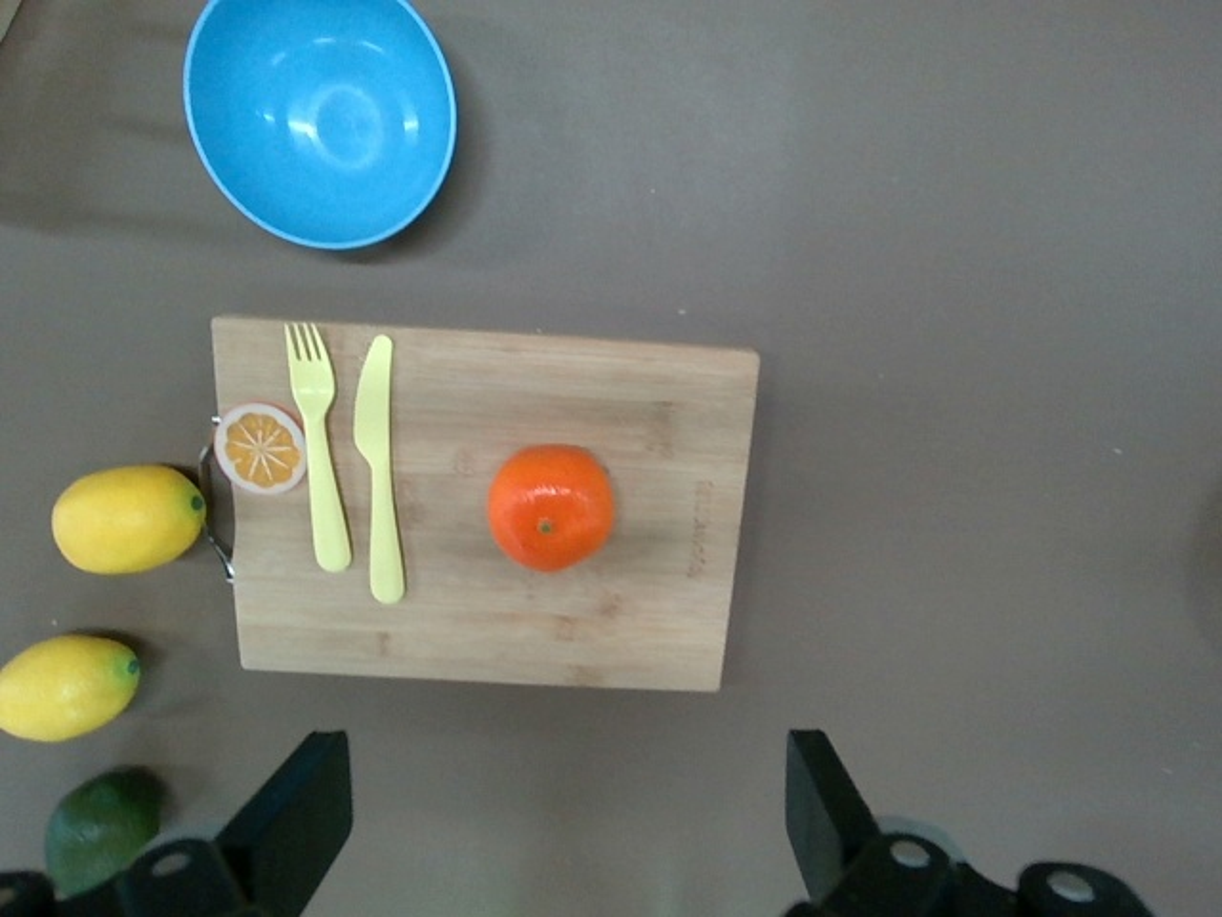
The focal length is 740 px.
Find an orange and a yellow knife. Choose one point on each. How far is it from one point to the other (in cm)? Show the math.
Orange: at (548, 495), depth: about 41.7 cm
Yellow knife: at (371, 430), depth: about 45.4 cm
Offset across the image: about 11.9 cm
Depth offset = 45.4 - 41.7 = 3.7 cm
Straight-line distance = sqrt(offset across the image^2 + depth offset^2) = sqrt(11.9^2 + 3.7^2) = 12.5 cm
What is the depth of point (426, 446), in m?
0.46
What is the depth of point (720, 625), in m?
0.50
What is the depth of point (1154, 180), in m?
0.44
